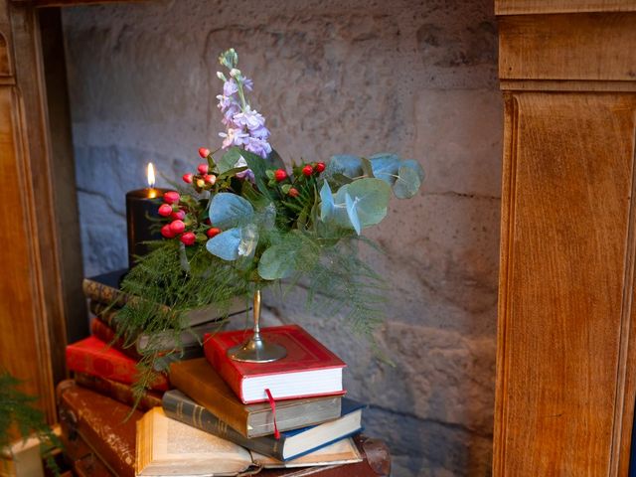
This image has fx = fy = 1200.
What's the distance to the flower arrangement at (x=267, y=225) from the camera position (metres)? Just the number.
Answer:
1.41
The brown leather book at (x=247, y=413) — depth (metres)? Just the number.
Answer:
1.46
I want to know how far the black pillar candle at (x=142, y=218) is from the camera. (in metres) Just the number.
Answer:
1.68
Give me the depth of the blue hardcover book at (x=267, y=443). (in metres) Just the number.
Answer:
1.48
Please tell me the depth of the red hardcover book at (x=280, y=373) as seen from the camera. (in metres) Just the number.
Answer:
1.48
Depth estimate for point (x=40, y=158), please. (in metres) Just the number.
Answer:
1.81
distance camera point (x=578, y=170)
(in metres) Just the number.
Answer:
1.28
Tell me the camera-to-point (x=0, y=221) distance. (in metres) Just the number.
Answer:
1.80
